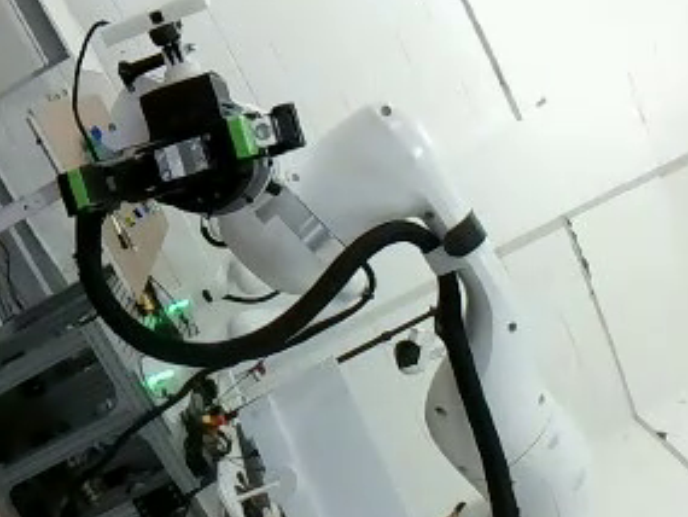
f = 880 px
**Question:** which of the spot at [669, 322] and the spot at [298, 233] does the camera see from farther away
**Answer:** the spot at [669, 322]

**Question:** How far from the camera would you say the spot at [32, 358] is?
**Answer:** ~2.33 m

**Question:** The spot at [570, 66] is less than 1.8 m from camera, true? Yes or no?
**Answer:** no

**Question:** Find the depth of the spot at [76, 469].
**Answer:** ~2.53 m

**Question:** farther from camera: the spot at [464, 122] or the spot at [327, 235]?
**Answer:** the spot at [464, 122]

